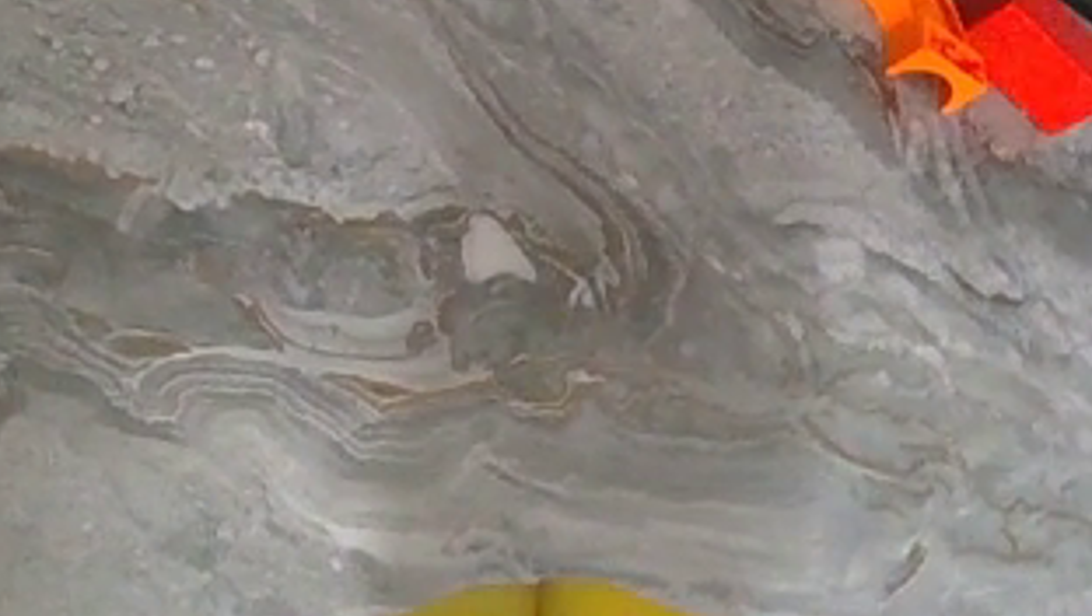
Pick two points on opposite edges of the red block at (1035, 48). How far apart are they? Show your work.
Physical size ≈ 4.0 cm
Edge pixels: (997, 87), (1074, 10)
Size in the image = √((1074 - 997)² + (87 - 10)²) = 109 px
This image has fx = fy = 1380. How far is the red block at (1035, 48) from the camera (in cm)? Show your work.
Distance = focal length · physical size / size in the image = 1380 · 4.0 / 109 = 50.6 cm
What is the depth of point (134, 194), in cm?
28.2
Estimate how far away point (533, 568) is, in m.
0.300
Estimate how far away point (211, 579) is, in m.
0.256
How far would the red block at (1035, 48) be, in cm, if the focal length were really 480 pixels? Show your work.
Distance = focal length · physical size / size in the image = 480 · 4.0 / 109 = 17.6 cm
